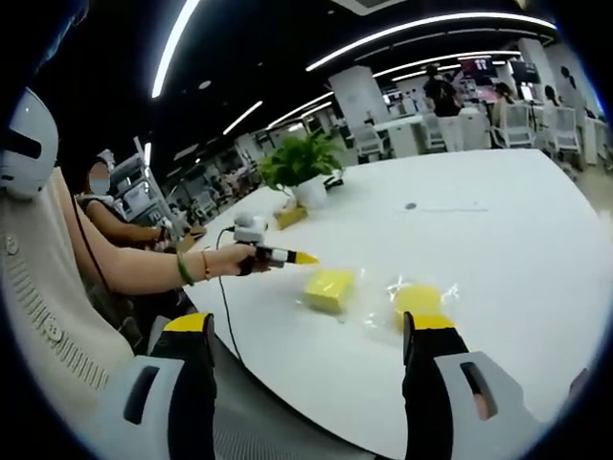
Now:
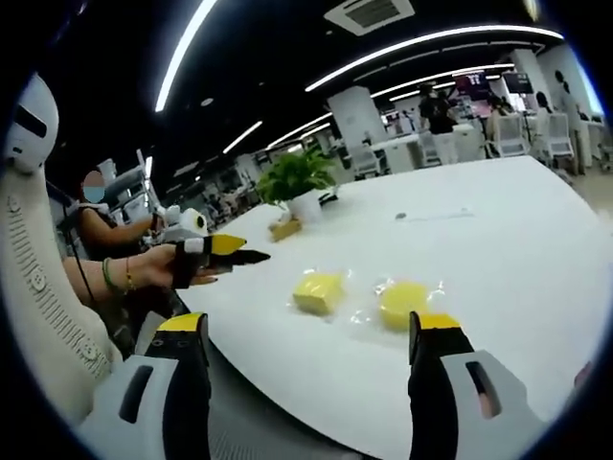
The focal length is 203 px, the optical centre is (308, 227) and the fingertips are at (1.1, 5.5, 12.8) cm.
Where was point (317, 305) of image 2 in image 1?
[330, 304]
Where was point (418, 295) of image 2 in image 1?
[432, 298]
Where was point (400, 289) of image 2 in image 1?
[415, 291]
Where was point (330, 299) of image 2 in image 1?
[343, 299]
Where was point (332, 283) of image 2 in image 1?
[345, 281]
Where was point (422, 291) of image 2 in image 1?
[436, 294]
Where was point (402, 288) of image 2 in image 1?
[417, 290]
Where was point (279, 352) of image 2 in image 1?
[292, 353]
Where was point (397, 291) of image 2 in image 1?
[413, 294]
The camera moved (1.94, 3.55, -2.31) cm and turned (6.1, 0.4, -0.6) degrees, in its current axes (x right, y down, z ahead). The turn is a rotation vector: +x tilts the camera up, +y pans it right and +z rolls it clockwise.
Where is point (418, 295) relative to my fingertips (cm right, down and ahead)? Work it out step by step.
Same point in image 1: (432, 298)
Lens distortion: too large to triangulate
Depth ≈ 25.8 cm
Right of the camera ≈ 16.4 cm
Down from the camera ≈ 10.2 cm
Offset = (right, down, depth) − fingertips = (16.4, 10.2, 25.8) − (1.1, 5.5, 12.8) = (15.3, 4.7, 13.0) cm
Between the fingers? no
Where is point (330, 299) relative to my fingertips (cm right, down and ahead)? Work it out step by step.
Same point in image 1: (343, 299)
Lens distortion: small
With the camera's turn undone = (343, 299) rotated by (-6.1, -0.4, 0.6) degrees = (342, 325)
Shift in y = 325 − 299 = 26 px
Pixels from centre = 325 − 227 = 98 px
Depth = (focal length × move down − pixels from centre × move ahead) / shift = (203 × 3.55 − 98 × (-2.31)) / 26 = (720.65 − (-226.38)) / 26 = 947.03 / 26 = 36.4 cm
Right of the camera ≈ 4.3 cm
Down from the camera ≈ 13.7 cm
Offset = (right, down, depth) − fingertips = (4.3, 13.7, 36.4) − (1.1, 5.5, 12.8) = (3.2, 8.2, 23.6) cm
Between the fingers? no
